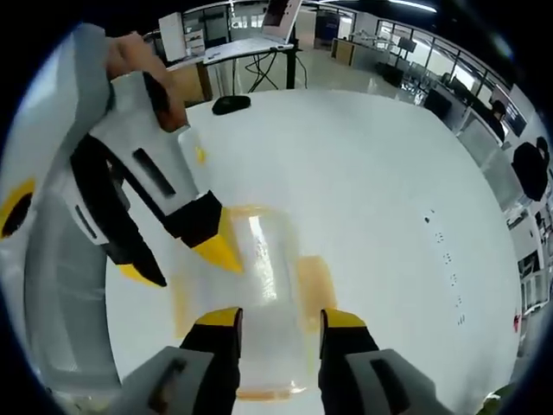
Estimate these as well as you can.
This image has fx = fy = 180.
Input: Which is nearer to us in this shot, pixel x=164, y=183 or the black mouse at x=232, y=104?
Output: The closer one is pixel x=164, y=183.
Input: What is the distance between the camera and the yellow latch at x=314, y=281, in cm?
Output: It's 21.3 centimetres away.
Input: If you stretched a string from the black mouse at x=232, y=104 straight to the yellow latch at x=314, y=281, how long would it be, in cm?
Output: approx 43.7 centimetres
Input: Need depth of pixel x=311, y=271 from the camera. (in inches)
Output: Roughly 8.6 inches from the viewpoint.
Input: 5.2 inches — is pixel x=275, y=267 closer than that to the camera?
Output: no
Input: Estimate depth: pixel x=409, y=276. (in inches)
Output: Somewhere near 8.3 inches.
